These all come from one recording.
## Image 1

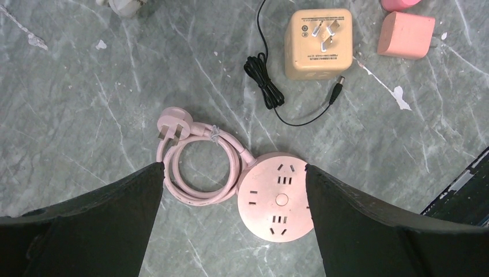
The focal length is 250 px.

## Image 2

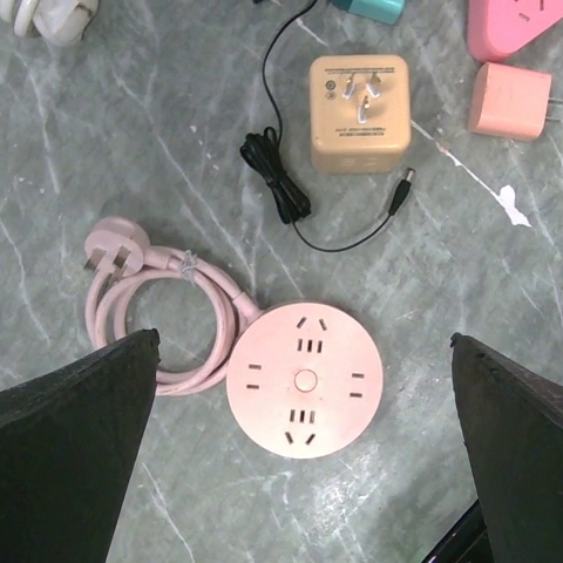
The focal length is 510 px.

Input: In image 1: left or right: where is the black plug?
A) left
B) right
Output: B) right
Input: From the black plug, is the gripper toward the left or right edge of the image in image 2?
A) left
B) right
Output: A) left
